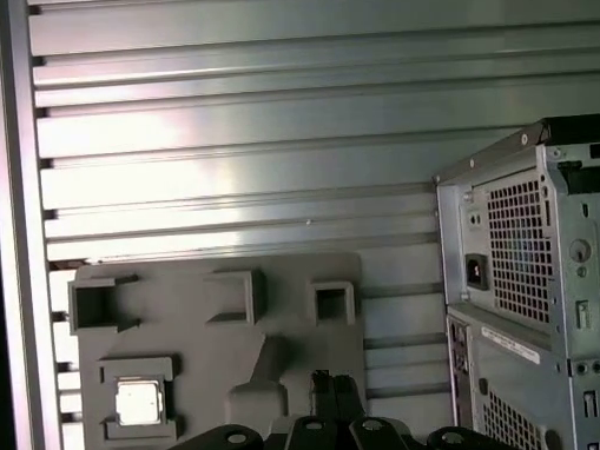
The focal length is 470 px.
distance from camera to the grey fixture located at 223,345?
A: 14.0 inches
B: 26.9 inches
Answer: A
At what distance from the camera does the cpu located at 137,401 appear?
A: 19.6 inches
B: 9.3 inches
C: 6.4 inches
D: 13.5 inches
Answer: D
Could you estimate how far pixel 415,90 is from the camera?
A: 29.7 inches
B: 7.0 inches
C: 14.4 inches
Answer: C
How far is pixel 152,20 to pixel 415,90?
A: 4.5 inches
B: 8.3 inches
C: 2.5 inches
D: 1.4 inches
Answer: B
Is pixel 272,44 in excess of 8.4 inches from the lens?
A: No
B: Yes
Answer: B
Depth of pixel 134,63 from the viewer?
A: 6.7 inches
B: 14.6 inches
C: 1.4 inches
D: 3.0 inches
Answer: B
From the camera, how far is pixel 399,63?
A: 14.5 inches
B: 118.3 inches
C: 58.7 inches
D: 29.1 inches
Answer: A
